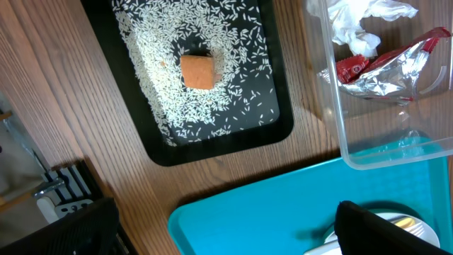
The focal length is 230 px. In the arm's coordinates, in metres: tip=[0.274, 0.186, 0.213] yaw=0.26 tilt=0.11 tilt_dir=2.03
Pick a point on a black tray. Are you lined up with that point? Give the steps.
Black tray: pixel (168, 156)
Spot straight below the gripper: (230, 96)
Gap right in the picture ≈ -0.081 m
Gap up in the picture ≈ -0.080 m
Picture right, in the arm's axes = (cos(yaw), sin(yaw)) = (cos(0.26), sin(0.26)) = (0.966, 0.257)
Picture up, in the arm's axes = (-sin(yaw), cos(yaw)) = (-0.257, 0.966)
Move = gap right × picture right + gap up × picture up = -0.081 × (0.966, 0.257) + (-0.080) × (-0.257, 0.966) = (-0.058, -0.098) m
Goal = tip + move = (0.274, 0.186) + (-0.058, -0.098) = (0.216, 0.088) m
Distance to move = √((-0.058)² + (-0.098)²) = 0.114 m
Lined up (within 0.02 m)? 0.114 ≥ 0.02, so no
